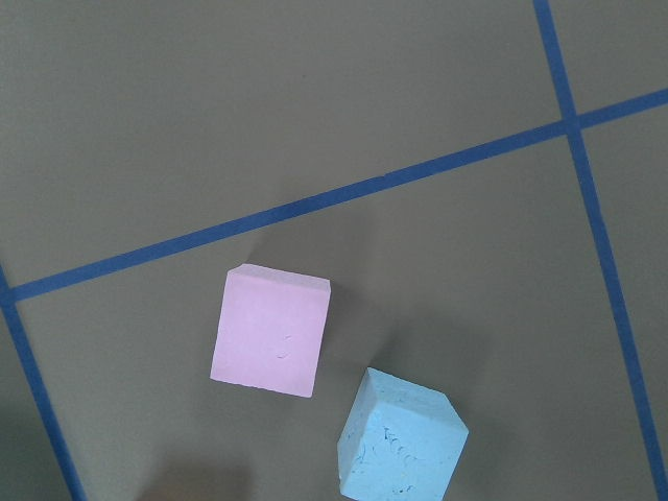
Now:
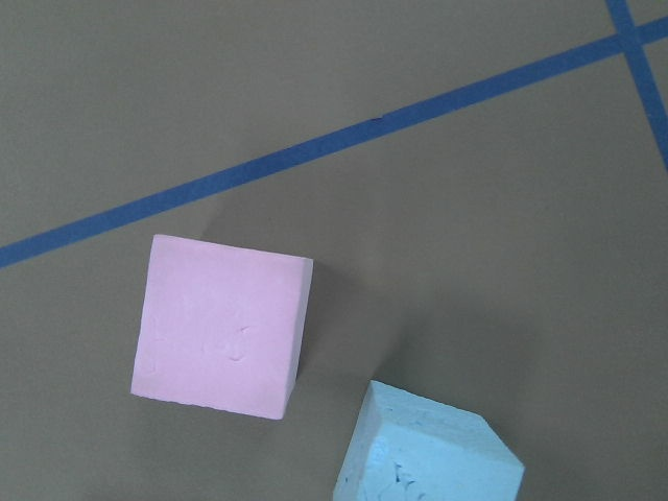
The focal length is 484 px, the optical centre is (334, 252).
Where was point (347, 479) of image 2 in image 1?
[349, 436]
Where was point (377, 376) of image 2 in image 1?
[372, 364]
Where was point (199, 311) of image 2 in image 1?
[258, 325]
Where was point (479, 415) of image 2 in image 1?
[443, 394]
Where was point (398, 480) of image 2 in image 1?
[386, 438]
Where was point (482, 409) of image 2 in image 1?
[445, 389]
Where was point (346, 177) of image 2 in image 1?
[355, 220]
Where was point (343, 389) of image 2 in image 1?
[347, 373]
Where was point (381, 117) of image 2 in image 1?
[384, 176]
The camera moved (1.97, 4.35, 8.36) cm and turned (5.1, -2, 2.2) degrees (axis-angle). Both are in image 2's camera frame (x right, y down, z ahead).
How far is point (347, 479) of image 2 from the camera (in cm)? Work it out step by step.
Match in image 1: (349, 436)
Lens distortion: small
With the camera's turn undone = (349, 436) rotated by (-5.1, 2, -2.2) degrees = (375, 487)
Parallax in x = 375 - 347 = 28 px
Pixels from centre = 375 - 334 = 41 px
Depth = (focal length * move right - pixels from centre * move ahead) / parallax = (484 * 1.97 - 41 * 8.36) / 28 = (953.48 - 342.76) / 28 = 610.72 / 28 = 21.8 cm
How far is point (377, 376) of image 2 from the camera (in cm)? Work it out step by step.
Match in image 1: (372, 364)
Lens distortion: small
With the camera's turn undone = (372, 364) rotated by (-5.1, 2, -2.2) degrees = (395, 409)
Parallax in y = 409 - 376 = 33 px
Pixels from centre = 409 - 252 = 157 px
Depth = (focal length * move down - pixels from centre * move ahead) / parallax = (484 * 4.35 - 157 * 8.36) / 33 = (2105.4 - 1312.52) / 33 = 792.88 / 33 = 24.0 cm
